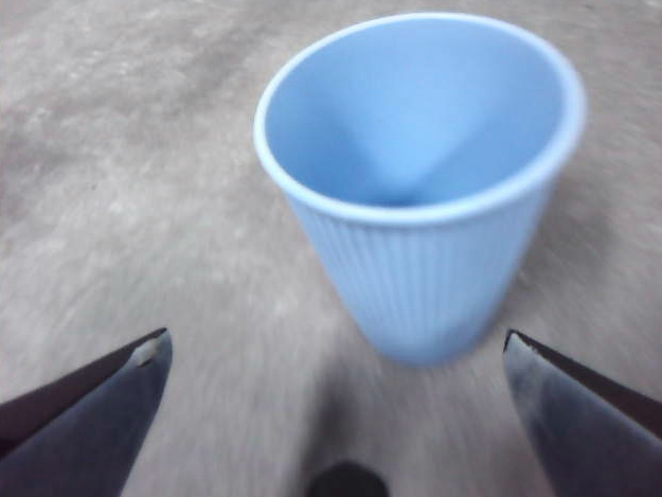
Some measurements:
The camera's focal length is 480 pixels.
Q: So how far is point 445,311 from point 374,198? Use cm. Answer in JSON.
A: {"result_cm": 6.8}
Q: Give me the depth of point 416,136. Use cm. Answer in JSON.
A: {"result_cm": 17.6}
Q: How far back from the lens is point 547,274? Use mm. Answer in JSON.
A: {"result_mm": 207}
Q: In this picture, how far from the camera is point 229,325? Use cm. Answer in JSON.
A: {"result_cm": 21.9}
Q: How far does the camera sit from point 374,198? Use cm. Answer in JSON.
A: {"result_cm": 19.5}
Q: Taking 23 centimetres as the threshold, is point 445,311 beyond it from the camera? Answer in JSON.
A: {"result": false}
